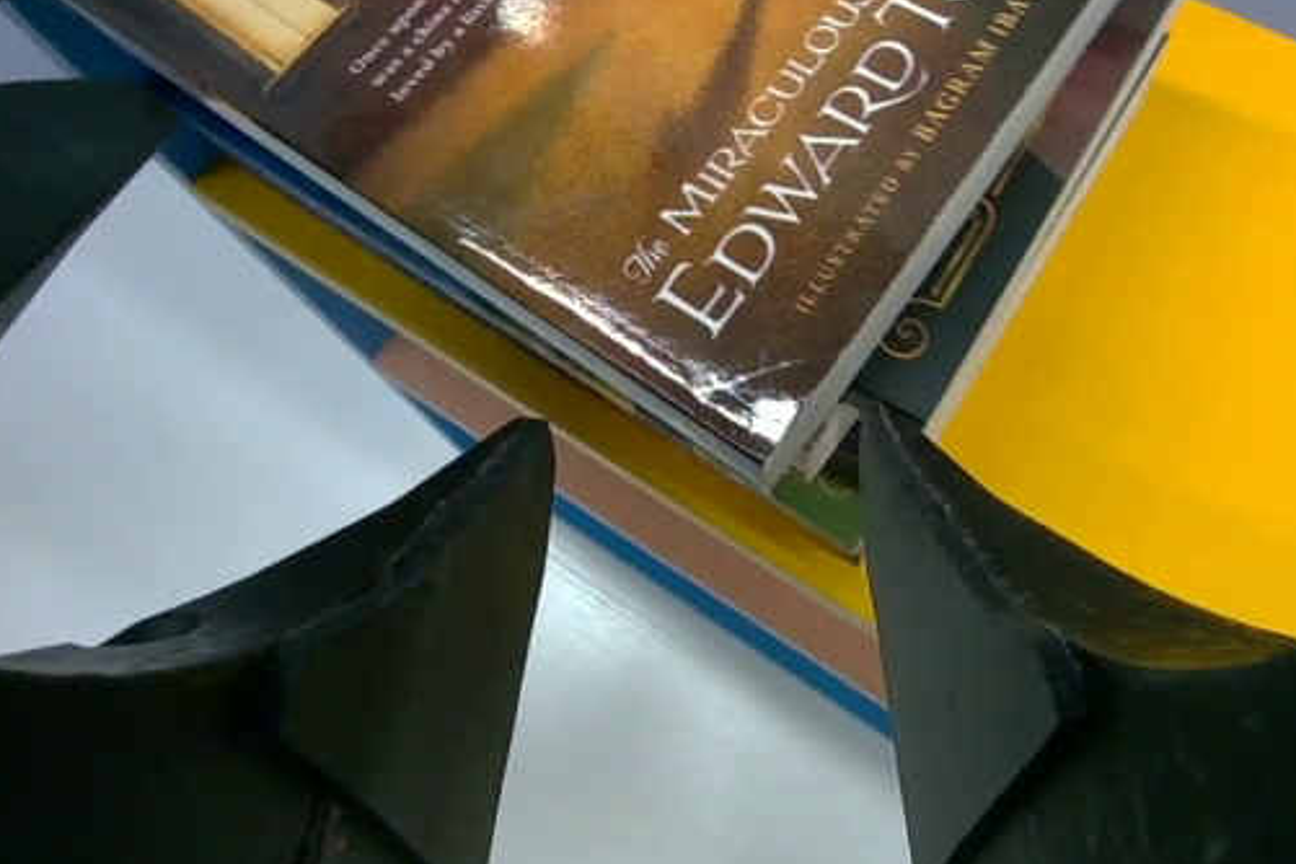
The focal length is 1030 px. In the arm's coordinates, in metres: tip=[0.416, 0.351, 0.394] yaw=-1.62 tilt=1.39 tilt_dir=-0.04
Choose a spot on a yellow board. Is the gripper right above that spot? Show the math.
Yellow board: at (1271, 381)
Going straight down, the gripper lands at: (703, 436)
Offset right in the image ~ 0.127 m
Offset up in the image ~ 0.045 m
Image right, in the arm's axes = (cos(yaw), sin(yaw)) = (cos(-1.62), sin(-1.62)) = (-0.049, -0.999)
Image up, in the arm's axes = (-sin(yaw), cos(yaw)) = (0.999, -0.049)
Move = offset right * image right + offset up * image up = 0.127 * (-0.049, -0.999) + 0.045 * (0.999, -0.049) = (0.039, -0.129) m
Goal = tip + move = (0.416, 0.351) + (0.039, -0.129) = (0.455, 0.222) m
Distance to move = sqrt(0.039**2 + (-0.129)**2) = 0.135 m
Lined up (within 0.02 m)? 0.135 >= 0.02, so no
